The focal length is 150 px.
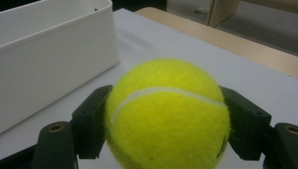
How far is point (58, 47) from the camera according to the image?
17.1cm

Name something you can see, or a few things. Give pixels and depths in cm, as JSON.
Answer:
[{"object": "yellow tennis ball", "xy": [168, 116], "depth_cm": 4.9}, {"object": "long white bin", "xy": [52, 53], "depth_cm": 17.0}]

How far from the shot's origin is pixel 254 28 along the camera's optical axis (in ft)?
5.231

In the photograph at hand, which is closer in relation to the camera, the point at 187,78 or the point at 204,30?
the point at 187,78

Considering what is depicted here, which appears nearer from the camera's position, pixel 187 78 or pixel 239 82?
pixel 187 78

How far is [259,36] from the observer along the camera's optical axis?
4.898 feet

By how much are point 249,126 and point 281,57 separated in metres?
0.306

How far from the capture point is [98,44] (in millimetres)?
208

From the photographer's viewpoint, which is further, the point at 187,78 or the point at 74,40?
the point at 74,40

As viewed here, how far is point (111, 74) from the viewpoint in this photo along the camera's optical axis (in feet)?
0.797

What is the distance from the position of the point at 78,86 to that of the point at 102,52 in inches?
2.44

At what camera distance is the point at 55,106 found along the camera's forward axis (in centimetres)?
20.6

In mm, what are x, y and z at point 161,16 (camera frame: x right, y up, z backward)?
(36, 191, -431)

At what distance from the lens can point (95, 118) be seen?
64 millimetres

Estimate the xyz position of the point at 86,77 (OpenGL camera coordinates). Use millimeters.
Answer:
(-91, 11, -222)

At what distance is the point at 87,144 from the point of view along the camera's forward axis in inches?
2.49

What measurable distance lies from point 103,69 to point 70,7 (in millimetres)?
110

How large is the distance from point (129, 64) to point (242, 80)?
175 mm
